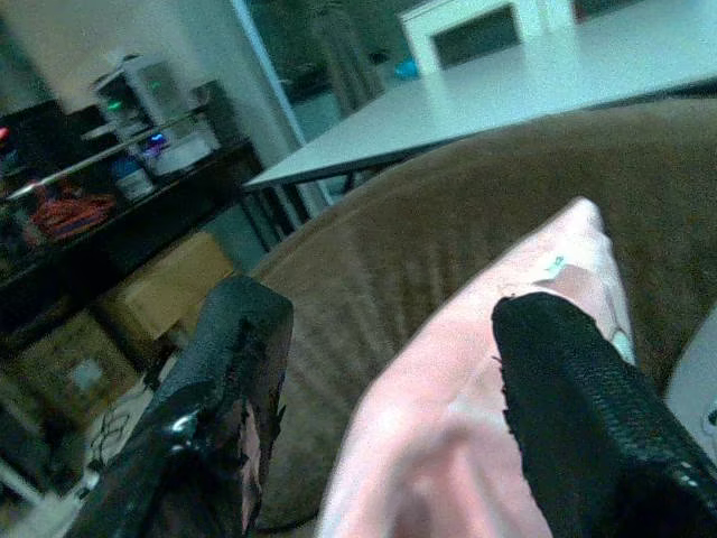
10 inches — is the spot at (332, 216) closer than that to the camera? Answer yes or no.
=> no
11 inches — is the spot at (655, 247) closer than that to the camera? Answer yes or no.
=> no
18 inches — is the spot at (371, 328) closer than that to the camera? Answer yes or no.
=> no
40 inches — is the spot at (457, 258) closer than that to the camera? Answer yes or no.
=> yes
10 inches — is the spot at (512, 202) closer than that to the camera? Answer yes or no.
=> no
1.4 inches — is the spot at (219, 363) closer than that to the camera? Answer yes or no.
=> no
